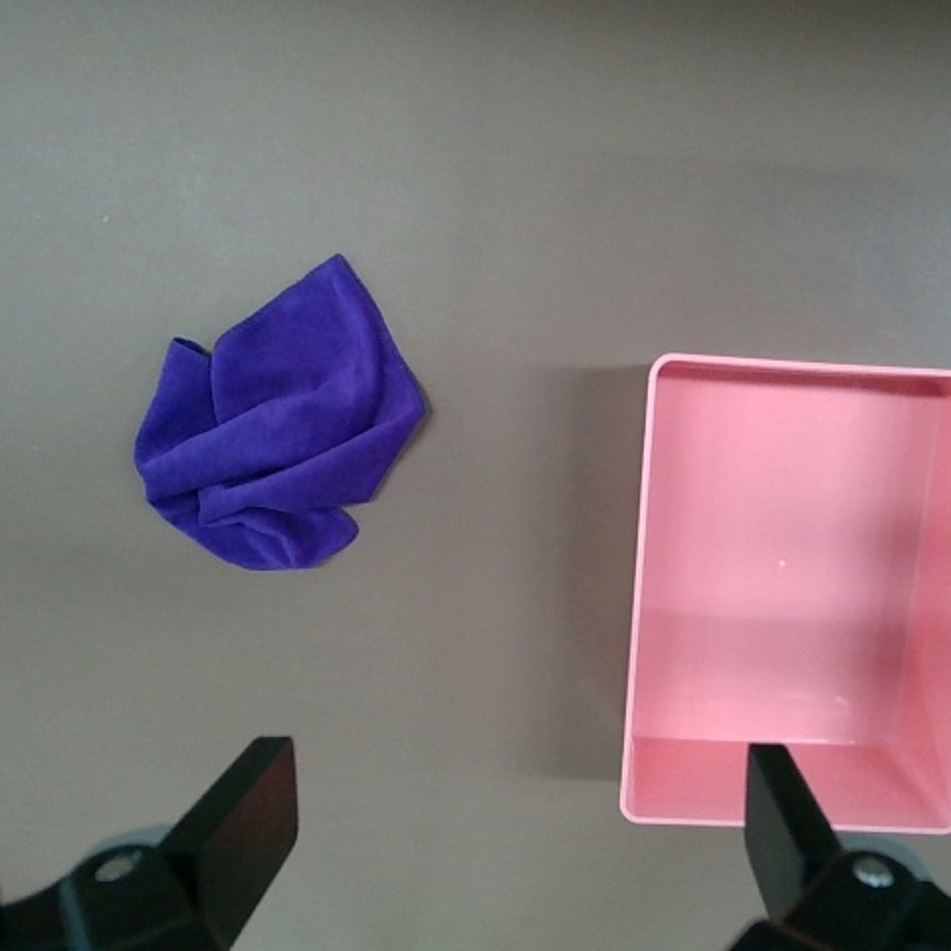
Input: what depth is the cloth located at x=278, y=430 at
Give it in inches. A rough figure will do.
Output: 21 inches
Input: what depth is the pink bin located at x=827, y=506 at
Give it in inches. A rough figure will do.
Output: 23 inches
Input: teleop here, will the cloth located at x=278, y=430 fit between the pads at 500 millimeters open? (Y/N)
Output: Y
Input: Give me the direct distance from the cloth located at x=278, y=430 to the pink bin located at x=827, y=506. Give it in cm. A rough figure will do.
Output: 41 centimeters
